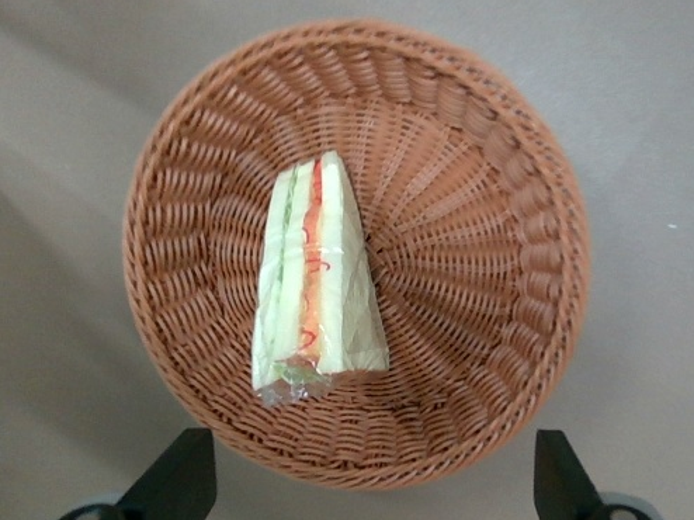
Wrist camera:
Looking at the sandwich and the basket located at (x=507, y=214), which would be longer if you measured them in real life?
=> The basket.
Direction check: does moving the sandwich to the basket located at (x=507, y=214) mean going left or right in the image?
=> Right.
